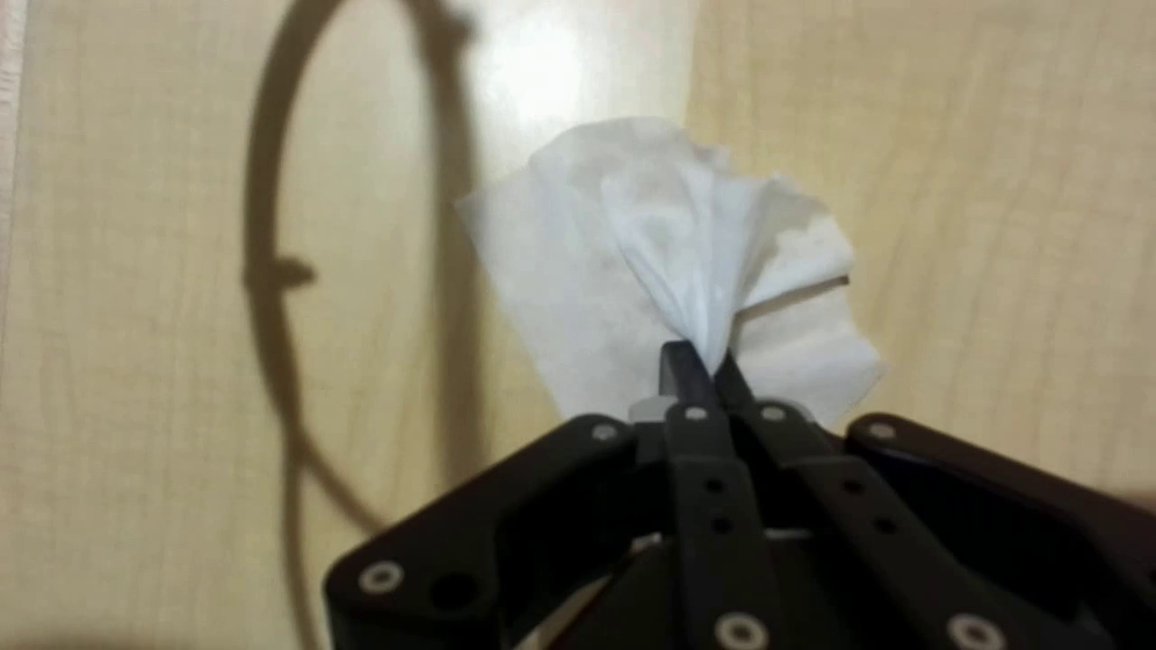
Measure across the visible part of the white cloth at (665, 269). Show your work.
Physical size ≈ 9.3 cm
Opposite edges: (483, 265), (848, 274)
Size in the image = √((848 - 483)² + (274 - 265)²) = 365 px
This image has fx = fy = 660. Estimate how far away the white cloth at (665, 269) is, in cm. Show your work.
Depth = focal length · physical size / size in the image = 660 · 9.3 / 365 = 16.8 cm
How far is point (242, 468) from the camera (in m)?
0.189
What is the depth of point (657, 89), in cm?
17.2
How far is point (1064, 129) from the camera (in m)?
0.163
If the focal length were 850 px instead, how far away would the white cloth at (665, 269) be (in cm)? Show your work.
Depth = focal length · physical size / size in the image = 850 · 9.3 / 365 = 21.7 cm
